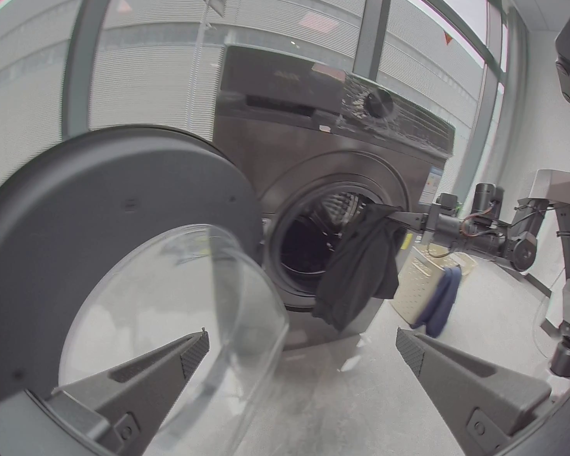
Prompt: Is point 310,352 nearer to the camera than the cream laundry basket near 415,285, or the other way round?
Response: point 310,352

